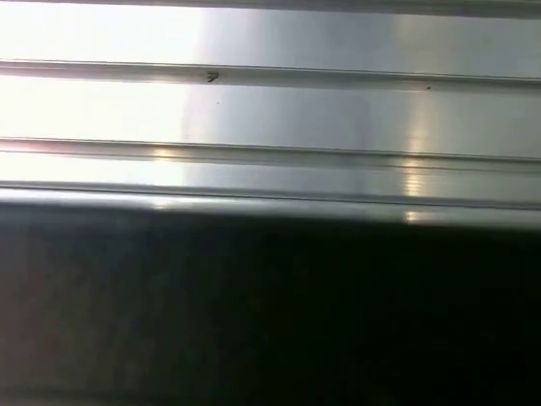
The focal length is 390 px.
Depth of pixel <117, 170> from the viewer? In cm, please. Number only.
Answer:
19.7
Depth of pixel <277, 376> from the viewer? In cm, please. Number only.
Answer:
17.4
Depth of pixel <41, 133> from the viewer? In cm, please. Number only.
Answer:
19.8
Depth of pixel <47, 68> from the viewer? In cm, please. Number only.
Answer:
19.9
